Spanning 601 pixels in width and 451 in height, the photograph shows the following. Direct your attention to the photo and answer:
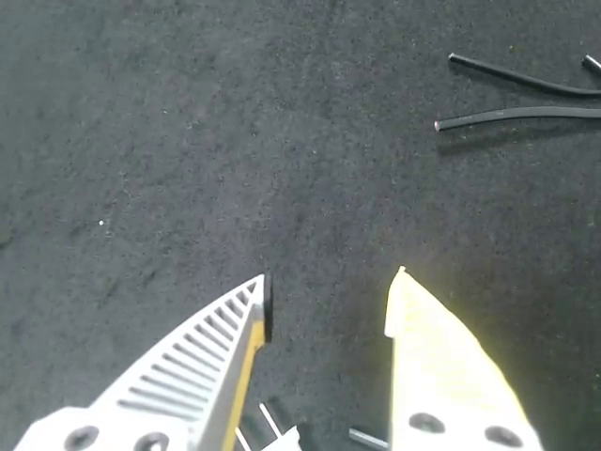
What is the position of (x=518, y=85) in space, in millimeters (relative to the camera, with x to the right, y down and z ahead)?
(111, -65, 208)

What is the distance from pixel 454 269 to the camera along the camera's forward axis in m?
0.184

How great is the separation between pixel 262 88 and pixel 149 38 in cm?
6.7

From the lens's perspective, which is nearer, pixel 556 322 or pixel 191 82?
pixel 556 322

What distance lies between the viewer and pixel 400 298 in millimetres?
117

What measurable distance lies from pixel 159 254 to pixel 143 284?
1.5cm

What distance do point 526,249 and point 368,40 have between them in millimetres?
125

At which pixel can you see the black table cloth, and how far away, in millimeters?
[169, 141], 207 millimeters

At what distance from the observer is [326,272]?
0.610 feet

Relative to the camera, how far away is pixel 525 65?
211 millimetres

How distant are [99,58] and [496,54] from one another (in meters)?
0.201

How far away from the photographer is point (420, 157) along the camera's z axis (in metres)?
0.199

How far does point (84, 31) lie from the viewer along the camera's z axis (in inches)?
8.91

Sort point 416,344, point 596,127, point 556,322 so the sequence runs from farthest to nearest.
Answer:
point 596,127, point 556,322, point 416,344

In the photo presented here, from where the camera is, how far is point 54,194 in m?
0.201

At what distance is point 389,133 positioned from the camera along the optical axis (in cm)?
20.3

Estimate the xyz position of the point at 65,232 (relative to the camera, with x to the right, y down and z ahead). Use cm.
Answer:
(-10.3, 0.6, 19.6)

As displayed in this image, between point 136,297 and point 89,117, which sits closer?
point 136,297
